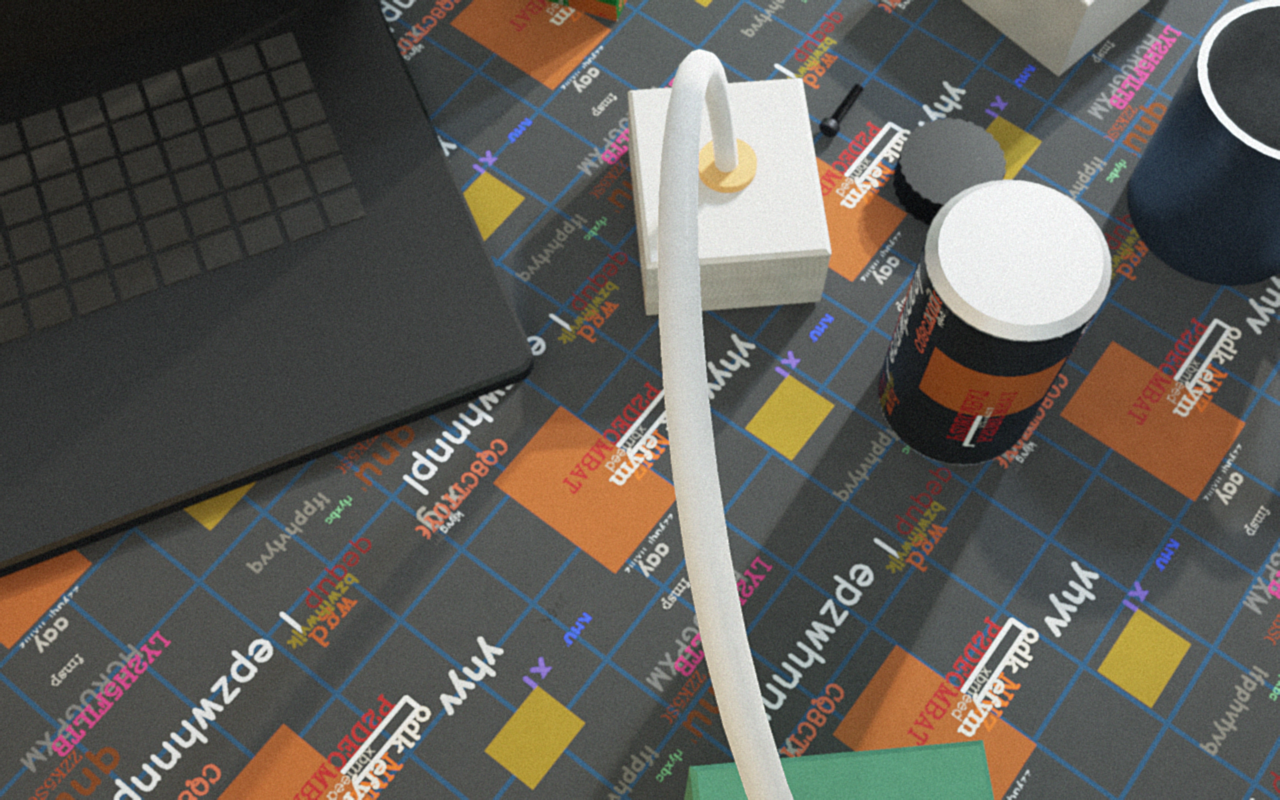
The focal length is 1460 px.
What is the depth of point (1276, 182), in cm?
58.0
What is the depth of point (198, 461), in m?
0.603
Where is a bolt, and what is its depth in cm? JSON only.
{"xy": [832, 122], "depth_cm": 67.8}
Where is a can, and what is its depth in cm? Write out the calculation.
Pixel: (991, 319)
Opposite edges: (913, 277), (1063, 367)
Apparent size = √((1063 − 913)² + (367 − 277)²) = 175 px
Real size ≈ 6.5 cm
Depth = focal length × real size / apparent size = 1460 × 6.5 / 175 = 54.2 cm
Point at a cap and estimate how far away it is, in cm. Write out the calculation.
Pixel: (944, 165)
Opposite edges: (895, 192), (990, 135)
Apparent size = √((990 − 895)² + (192 − 135)²) = 111 px
Real size ≈ 5.0 cm
Depth = focal length × real size / apparent size = 1460 × 5.0 / 111 = 65.8 cm
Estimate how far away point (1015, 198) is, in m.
0.528
